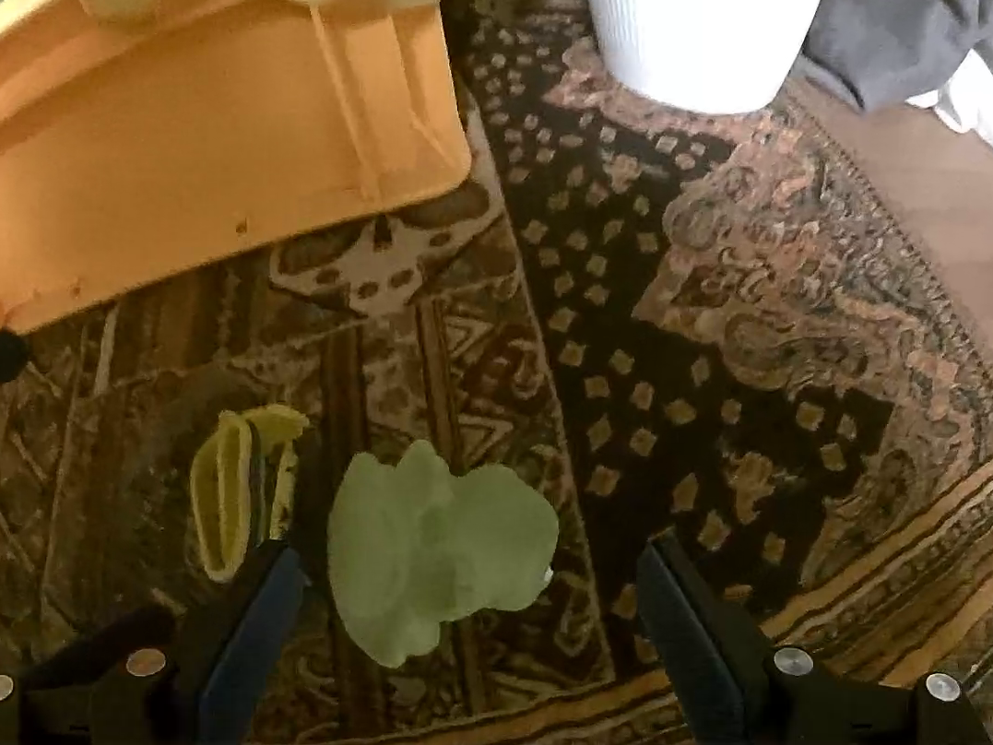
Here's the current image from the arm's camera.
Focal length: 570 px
**Which image direction, right or left, takes a centred tool toward the yellow bin @ column 88, row 158?**
left

**If the yellow bin @ column 88, row 158 slid sideways at a constant speed, which way, left or right, would get it out of the photo later?**
right

